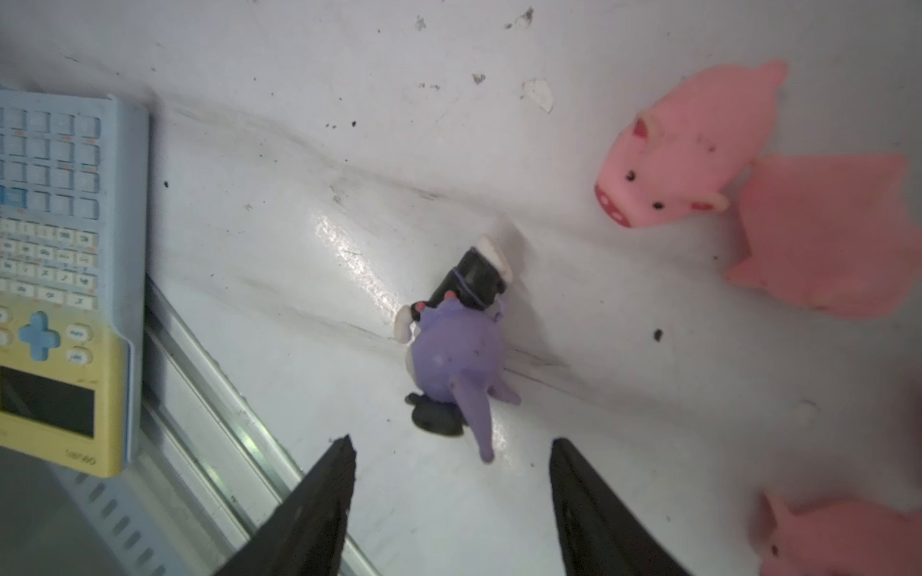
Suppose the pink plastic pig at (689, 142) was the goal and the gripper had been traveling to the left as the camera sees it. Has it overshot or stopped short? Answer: overshot
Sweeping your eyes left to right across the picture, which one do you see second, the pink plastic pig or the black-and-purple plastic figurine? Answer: the pink plastic pig
